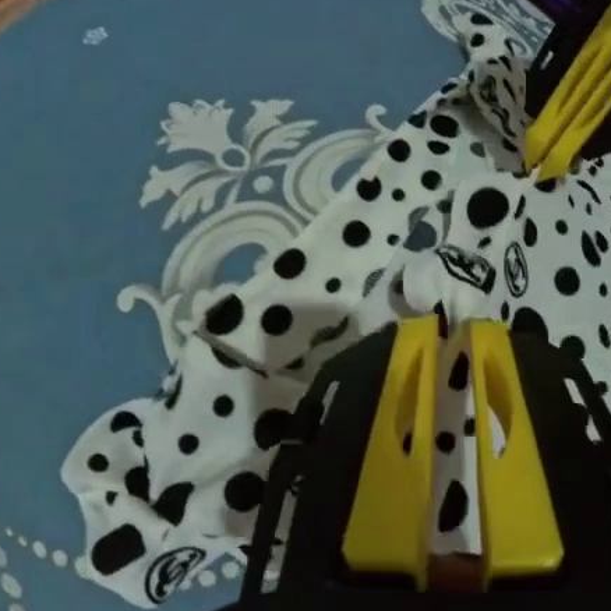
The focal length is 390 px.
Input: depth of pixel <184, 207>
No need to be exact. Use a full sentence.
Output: The range from the camera to pixel <184, 207> is 0.26 m.
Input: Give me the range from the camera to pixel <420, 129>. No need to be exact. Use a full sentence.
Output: The distance between the lens and pixel <420, 129> is 0.29 m.
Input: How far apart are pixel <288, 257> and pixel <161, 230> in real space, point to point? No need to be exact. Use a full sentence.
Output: The real-world distance between pixel <288, 257> and pixel <161, 230> is approximately 0.09 m.
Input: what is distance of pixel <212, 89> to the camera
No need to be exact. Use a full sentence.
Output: The distance from the camera to pixel <212, 89> is 0.29 m.
